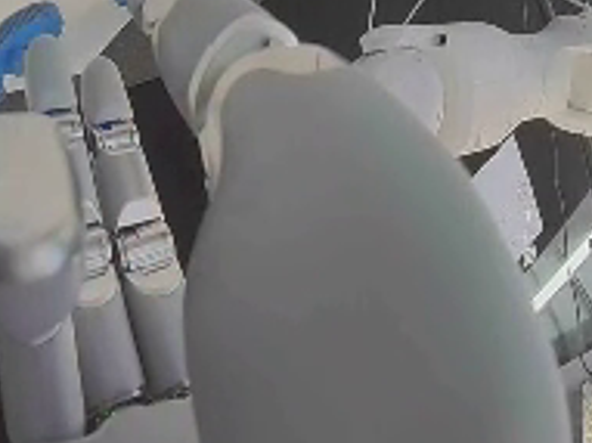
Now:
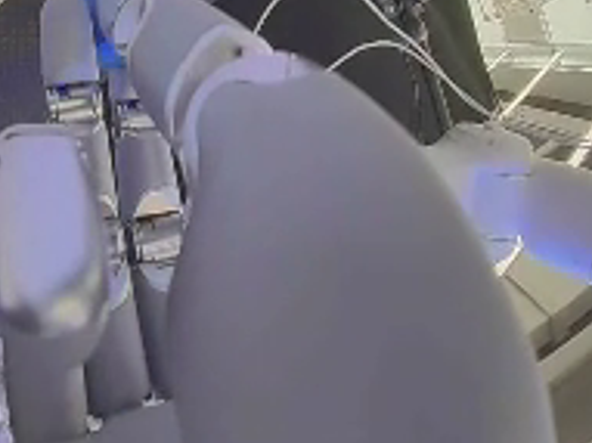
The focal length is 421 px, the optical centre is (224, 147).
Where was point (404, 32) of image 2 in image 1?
out of view
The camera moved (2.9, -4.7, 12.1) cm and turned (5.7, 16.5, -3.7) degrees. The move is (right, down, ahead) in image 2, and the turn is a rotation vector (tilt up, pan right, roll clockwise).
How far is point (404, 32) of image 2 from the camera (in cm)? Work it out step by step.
In image 1: out of view, so can't triangulate
Estimated depth: about 63.0 cm
